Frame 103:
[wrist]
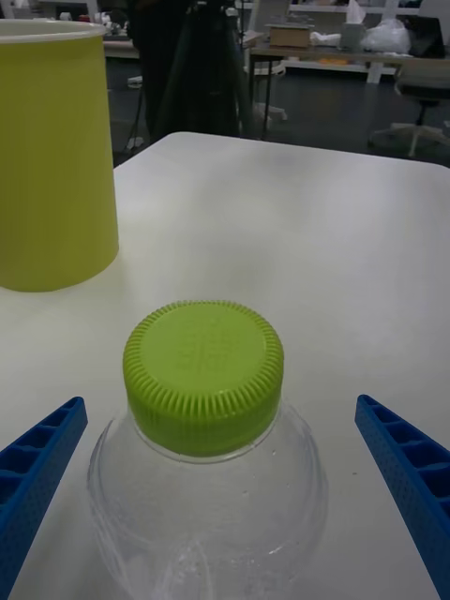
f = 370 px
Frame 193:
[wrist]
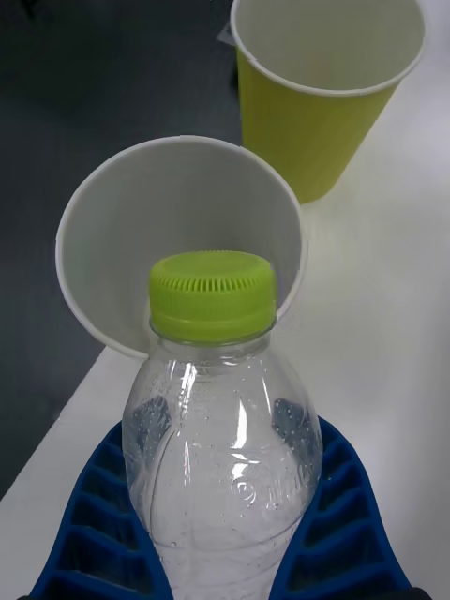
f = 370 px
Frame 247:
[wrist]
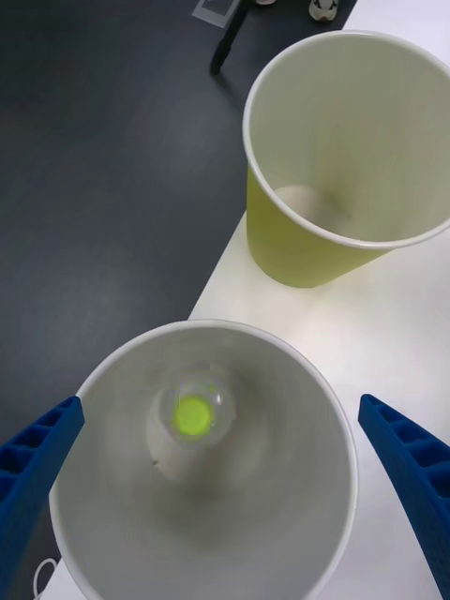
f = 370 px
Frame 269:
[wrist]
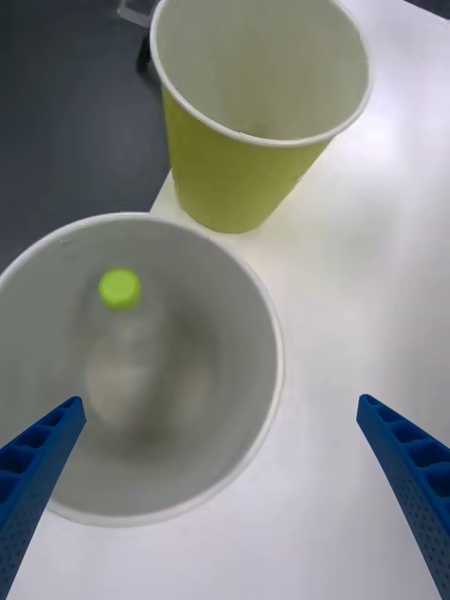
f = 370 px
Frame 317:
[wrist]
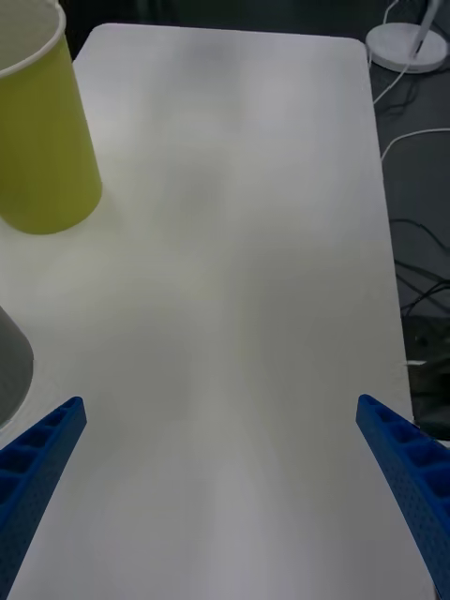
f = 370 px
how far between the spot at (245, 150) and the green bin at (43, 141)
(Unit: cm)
32.6 cm
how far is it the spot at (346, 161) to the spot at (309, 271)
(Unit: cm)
23.3 cm
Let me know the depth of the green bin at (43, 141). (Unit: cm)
41.2 cm
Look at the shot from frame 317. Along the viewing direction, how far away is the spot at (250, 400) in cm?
41.7 cm
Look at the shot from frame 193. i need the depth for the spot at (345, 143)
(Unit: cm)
44.3 cm
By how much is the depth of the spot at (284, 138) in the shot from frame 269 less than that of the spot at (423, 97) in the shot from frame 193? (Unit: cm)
15.4 cm
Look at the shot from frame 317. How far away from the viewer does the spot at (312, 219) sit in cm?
54.5 cm
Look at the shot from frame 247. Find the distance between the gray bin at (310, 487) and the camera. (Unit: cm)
30.6 cm
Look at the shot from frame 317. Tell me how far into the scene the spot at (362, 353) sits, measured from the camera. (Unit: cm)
44.2 cm
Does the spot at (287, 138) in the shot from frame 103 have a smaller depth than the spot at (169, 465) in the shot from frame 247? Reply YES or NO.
NO
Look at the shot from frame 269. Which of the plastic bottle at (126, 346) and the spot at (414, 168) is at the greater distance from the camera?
The spot at (414, 168)
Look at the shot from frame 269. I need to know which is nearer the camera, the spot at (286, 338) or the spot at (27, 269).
The spot at (27, 269)
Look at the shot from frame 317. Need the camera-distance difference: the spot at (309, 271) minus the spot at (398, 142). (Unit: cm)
-123.8 cm
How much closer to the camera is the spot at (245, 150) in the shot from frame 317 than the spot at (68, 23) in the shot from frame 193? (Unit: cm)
112.0 cm
